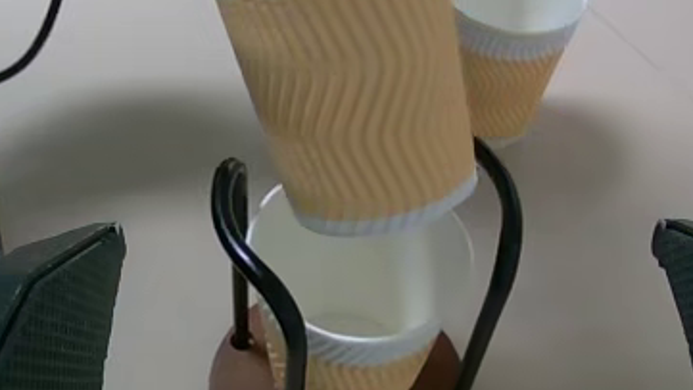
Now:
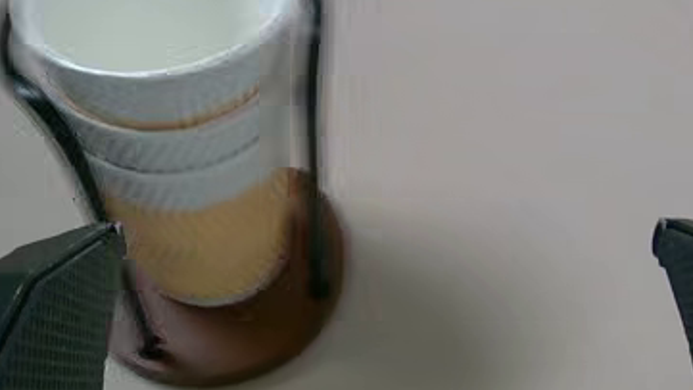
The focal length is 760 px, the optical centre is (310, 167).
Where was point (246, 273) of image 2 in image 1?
out of view
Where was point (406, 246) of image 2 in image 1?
out of view
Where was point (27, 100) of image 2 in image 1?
[256, 277]
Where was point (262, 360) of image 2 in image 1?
out of view
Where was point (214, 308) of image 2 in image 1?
out of view
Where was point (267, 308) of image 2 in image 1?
out of view
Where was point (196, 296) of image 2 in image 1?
out of view
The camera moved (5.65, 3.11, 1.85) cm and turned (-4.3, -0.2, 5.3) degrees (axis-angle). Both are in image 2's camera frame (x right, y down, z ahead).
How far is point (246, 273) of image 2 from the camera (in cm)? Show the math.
In image 1: out of view, so can't triangulate
Estimated depth: about 26.2 cm
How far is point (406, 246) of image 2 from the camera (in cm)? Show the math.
In image 1: out of view, so can't triangulate
Estimated depth: about 29.5 cm
